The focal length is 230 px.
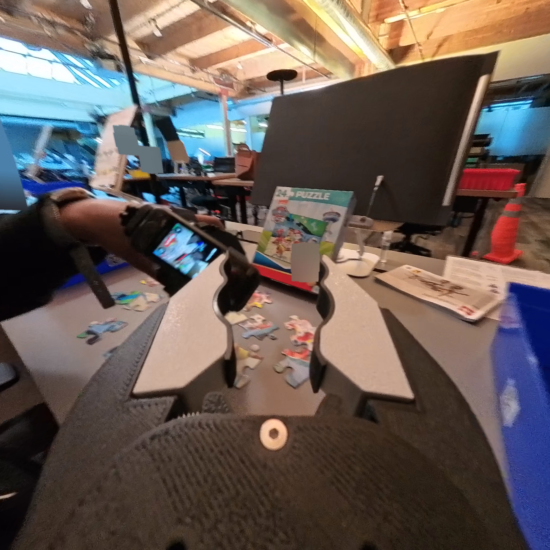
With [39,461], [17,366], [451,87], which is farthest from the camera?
[451,87]

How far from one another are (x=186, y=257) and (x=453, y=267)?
653mm

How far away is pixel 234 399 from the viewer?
0.273 metres

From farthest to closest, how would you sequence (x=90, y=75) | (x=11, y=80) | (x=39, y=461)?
(x=90, y=75) > (x=11, y=80) > (x=39, y=461)

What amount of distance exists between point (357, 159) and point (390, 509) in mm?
555

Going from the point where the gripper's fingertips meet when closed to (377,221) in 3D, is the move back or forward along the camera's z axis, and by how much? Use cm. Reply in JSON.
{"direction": "forward", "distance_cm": 31.9}

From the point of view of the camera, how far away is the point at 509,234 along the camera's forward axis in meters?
2.127

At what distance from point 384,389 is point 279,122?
691 millimetres

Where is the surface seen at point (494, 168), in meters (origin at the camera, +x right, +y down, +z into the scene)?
(1.283, -0.621, 1.350)

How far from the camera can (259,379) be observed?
29.8cm

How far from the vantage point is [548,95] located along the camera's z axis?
188.87 inches

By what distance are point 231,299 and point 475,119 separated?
1.661 feet

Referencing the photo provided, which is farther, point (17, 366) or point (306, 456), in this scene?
point (17, 366)

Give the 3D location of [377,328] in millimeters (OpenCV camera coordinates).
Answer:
(36, 19, 81)

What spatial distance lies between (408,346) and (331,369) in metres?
0.028

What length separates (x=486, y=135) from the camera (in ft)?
6.067

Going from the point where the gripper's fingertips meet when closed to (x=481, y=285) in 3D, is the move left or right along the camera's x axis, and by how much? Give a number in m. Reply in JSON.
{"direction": "right", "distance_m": 0.450}

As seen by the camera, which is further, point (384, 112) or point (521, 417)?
point (384, 112)

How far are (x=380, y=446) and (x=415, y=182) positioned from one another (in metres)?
0.498

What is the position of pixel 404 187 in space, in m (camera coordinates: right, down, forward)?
(0.248, -0.168, 0.442)

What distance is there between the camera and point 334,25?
3.464 m

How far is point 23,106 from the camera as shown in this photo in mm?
4322

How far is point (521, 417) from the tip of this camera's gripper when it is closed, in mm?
254

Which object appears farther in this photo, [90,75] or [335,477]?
[90,75]

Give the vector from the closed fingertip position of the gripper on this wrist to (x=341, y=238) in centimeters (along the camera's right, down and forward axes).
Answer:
(13.5, -5.8, 31.2)

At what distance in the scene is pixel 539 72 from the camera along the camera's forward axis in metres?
4.511

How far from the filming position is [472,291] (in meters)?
0.460
